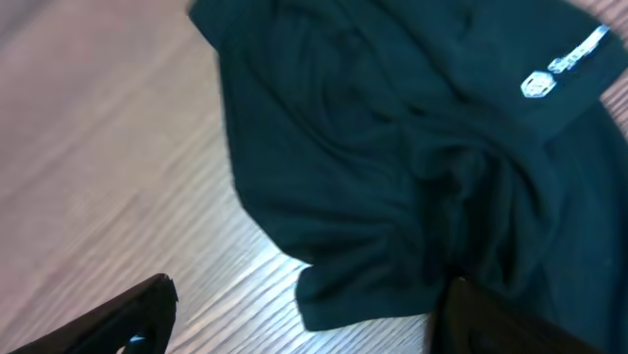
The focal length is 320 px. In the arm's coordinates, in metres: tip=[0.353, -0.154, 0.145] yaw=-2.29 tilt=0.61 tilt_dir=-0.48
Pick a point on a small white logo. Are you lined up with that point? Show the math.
Small white logo: pixel (563, 64)
Where the gripper would land if lowered straight down: (344, 253)
Error right in the picture: about 0.155 m
Error up in the picture: about 0.132 m
Picture right, in the arm's axes = (cos(yaw), sin(yaw)) = (cos(-2.29), sin(-2.29)) = (-0.659, -0.752)
Picture up, in the arm's axes = (-sin(yaw), cos(yaw)) = (0.752, -0.659)
Move = error right * picture right + error up * picture up = 0.155 * (-0.659, -0.752) + 0.132 * (0.752, -0.659) = (-0.003, -0.204) m
Goal = tip + move = (0.353, -0.154) + (-0.003, -0.204) = (0.350, -0.358) m
Distance to move = sqrt((-0.003)^2 + (-0.204)^2) = 0.204 m
Lined up (within 0.02 m)? 0.204 >= 0.02, so no
